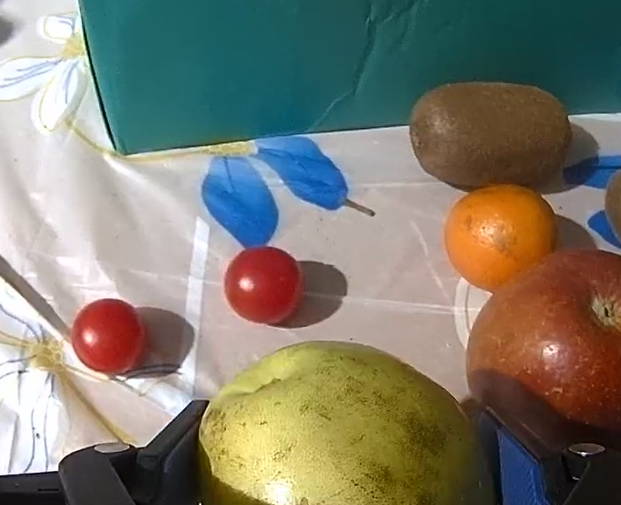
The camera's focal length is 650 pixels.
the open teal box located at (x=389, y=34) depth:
24.2 centimetres
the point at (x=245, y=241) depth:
25.1 centimetres
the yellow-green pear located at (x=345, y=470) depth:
10.4 centimetres
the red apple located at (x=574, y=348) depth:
17.2 centimetres
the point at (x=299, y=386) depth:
11.5 centimetres
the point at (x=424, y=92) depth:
27.1 centimetres
